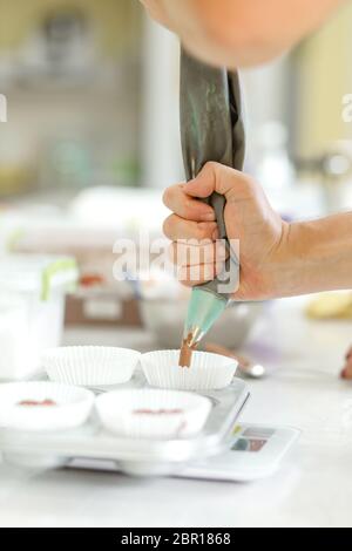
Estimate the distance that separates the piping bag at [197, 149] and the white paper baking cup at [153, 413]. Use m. 0.22 m
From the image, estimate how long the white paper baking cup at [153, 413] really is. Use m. 0.07 m
